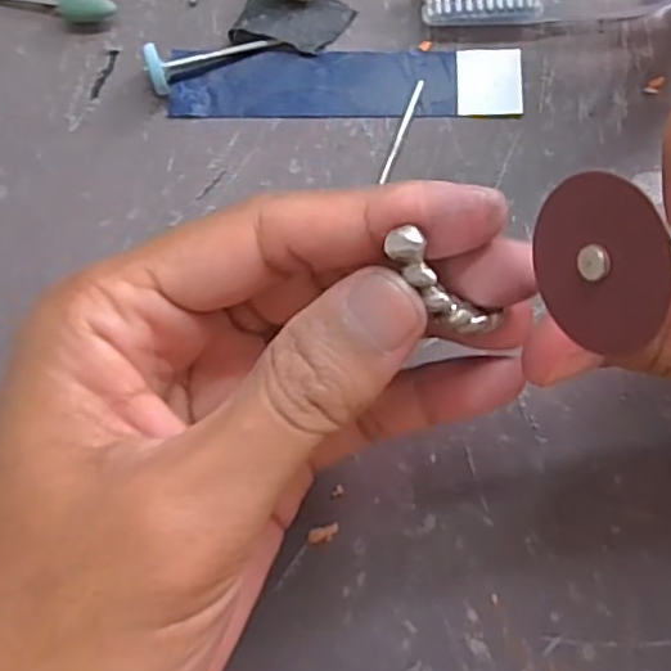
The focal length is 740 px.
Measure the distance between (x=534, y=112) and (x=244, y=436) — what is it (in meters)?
0.13

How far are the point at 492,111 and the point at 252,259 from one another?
10.3 cm

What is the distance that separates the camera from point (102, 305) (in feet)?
0.47

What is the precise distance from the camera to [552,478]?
0.647ft

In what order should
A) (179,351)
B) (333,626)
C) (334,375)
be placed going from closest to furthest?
(334,375) → (179,351) → (333,626)

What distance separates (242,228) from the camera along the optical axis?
13.9 cm

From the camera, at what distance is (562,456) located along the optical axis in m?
0.20

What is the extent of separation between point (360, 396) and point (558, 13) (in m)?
0.14

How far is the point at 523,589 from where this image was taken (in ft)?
0.64

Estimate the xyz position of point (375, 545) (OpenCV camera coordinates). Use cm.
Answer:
(1.2, 5.1, 20.0)

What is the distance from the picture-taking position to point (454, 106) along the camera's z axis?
206 millimetres

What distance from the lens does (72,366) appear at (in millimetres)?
143

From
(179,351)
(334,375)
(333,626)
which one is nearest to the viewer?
(334,375)

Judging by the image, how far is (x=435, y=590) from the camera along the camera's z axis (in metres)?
0.20

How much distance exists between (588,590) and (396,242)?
117mm

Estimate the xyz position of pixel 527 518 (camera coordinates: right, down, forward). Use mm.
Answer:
(51, 45, 197)

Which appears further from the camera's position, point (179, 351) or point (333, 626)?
point (333, 626)

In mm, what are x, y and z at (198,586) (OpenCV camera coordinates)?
(-20, 37, 128)

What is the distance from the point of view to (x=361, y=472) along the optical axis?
201mm

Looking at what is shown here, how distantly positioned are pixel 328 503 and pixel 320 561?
1.4 centimetres

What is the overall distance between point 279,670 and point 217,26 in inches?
6.86
